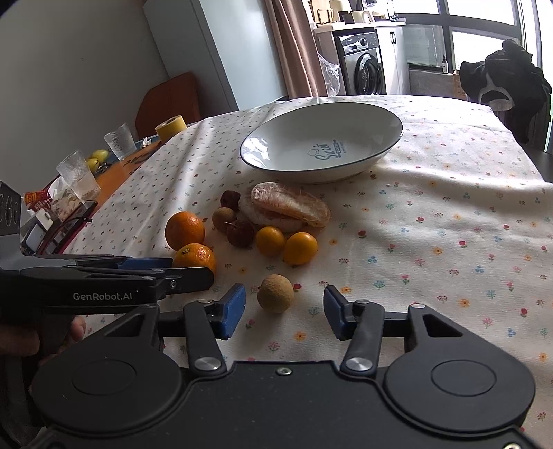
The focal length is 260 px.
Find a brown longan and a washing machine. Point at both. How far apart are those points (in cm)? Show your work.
Brown longan: pixel (275, 293), depth ≈ 16.9 cm
Washing machine: pixel (363, 65), depth ≈ 152.8 cm
Offset across the image ≈ 135.3 cm
Depth offset = 152.8 − 16.9 = 135.9 cm
Straight-line distance = √(offset across the image² + depth offset²) = √(135.3² + 135.9²) = 191.8 cm
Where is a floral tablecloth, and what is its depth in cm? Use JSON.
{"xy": [432, 213], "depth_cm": 20.7}
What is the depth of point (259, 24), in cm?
94.1
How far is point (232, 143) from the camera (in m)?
0.439
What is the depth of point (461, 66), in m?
0.768
